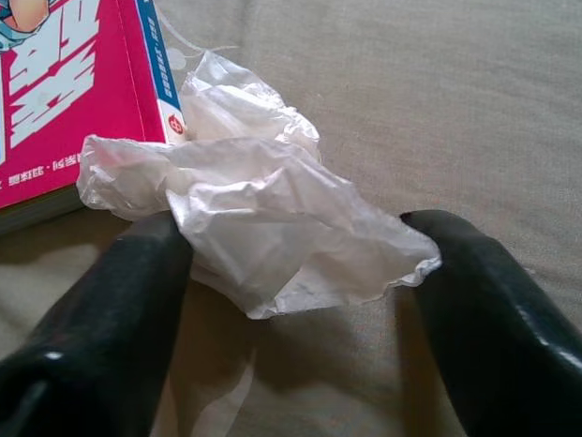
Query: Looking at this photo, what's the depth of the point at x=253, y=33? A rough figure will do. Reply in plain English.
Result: That's 131 millimeters.
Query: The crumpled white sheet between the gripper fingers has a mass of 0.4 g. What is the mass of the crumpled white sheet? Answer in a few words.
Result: 0.4 g
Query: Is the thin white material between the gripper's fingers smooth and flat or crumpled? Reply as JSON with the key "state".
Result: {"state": "crumpled"}
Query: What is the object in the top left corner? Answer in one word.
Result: Book
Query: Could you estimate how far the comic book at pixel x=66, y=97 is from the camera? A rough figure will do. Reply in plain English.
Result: The camera is 115 millimeters from the comic book at pixel x=66, y=97.
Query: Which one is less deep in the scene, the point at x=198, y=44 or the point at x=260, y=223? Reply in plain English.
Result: That would be the point at x=260, y=223.
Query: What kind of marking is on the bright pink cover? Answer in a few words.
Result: Large white Asian-script characters
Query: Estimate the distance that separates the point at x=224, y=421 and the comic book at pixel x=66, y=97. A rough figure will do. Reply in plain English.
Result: 107 millimeters or so.
